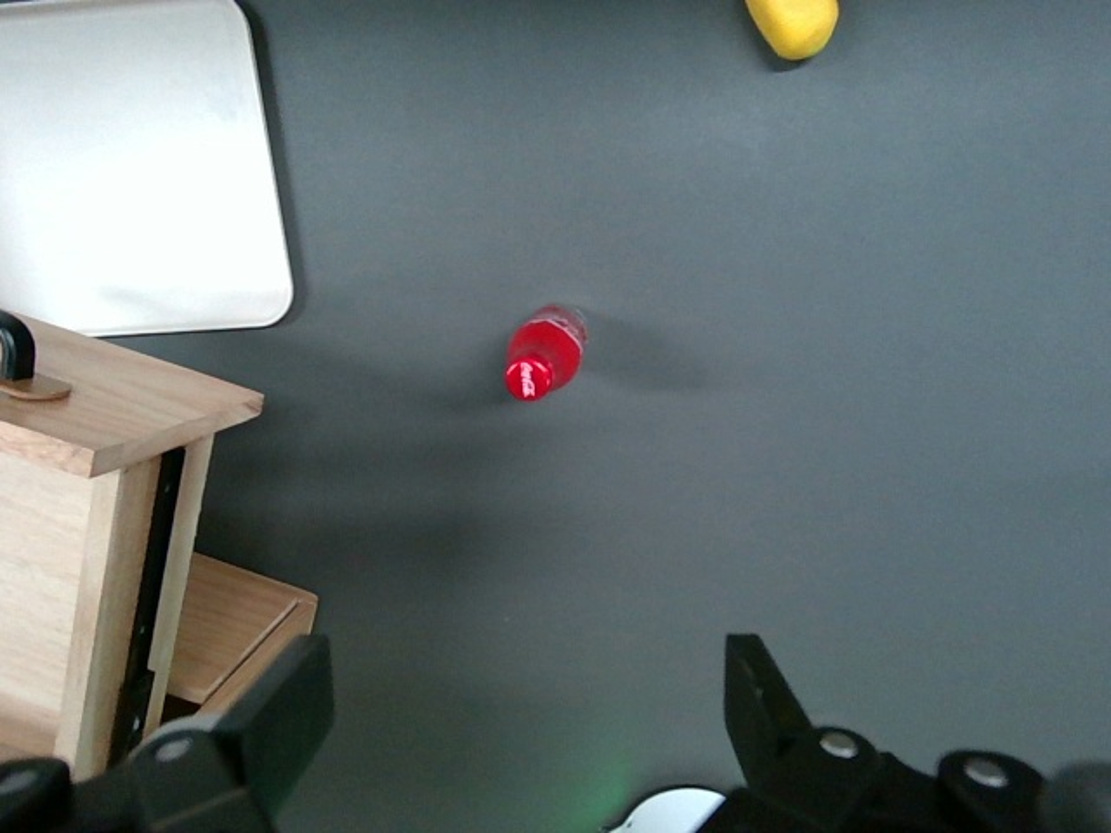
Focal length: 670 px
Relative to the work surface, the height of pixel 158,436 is 26.7cm.
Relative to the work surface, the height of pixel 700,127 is 0.0cm.
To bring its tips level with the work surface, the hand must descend 44.7cm.
